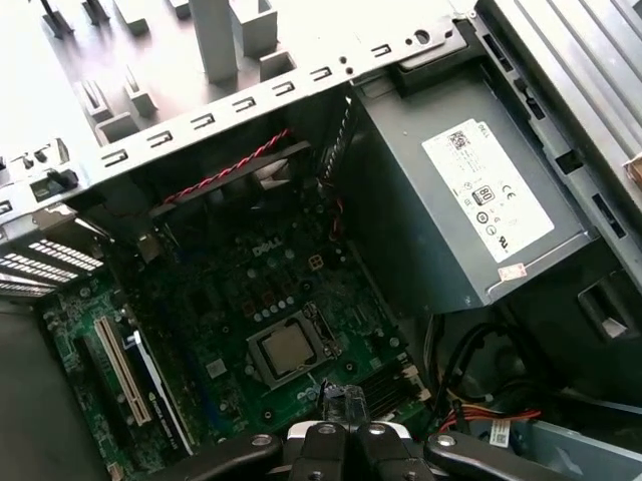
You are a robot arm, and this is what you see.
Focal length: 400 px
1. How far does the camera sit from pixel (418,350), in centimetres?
34.7 centimetres
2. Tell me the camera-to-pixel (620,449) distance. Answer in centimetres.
22.5 centimetres
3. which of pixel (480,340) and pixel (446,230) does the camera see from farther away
Pixel (480,340)
